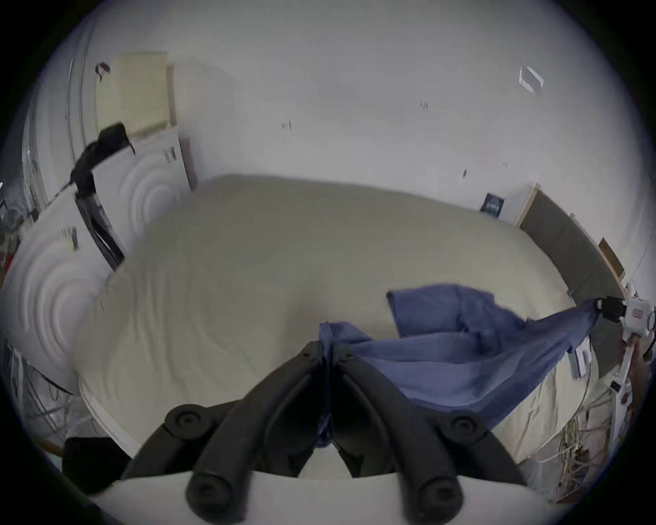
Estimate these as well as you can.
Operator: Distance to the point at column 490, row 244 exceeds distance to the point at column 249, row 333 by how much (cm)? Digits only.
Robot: 31.1
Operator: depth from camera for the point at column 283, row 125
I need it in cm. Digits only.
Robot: 78.2
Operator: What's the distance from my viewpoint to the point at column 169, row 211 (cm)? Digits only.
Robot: 64.8
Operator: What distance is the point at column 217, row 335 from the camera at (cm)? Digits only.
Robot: 33.2
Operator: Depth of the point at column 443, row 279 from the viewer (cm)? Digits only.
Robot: 48.5
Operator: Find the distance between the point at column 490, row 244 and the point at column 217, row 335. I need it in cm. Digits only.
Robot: 102.2
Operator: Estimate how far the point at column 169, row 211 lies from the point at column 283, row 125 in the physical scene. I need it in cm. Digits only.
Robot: 66.9
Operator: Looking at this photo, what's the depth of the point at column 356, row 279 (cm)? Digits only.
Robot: 46.4
